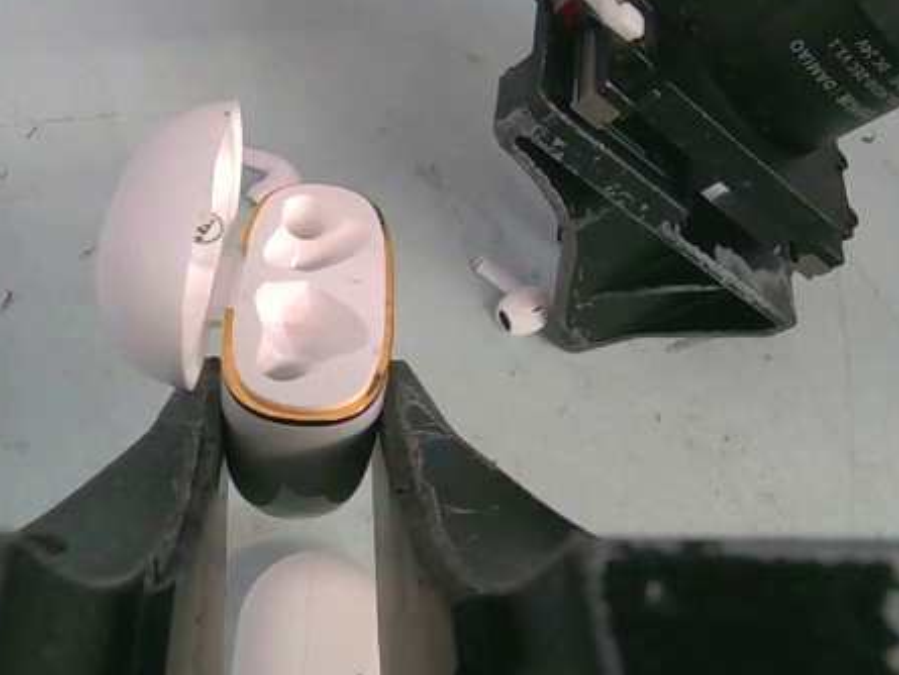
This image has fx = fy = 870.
Query: What would a ruler say the lid at pixel [174, 197] is, lengthwise? Use metres. Round it.
Result: 0.04 m
Query: Q: distance between the charging case at pixel [287, 283] and the lid at pixel [174, 197]? Use metres. Round it.
Result: 0.02 m
Query: If I'm looking through this camera, how far away is the lid at pixel [174, 197]? Use metres. Round it.
Result: 0.11 m
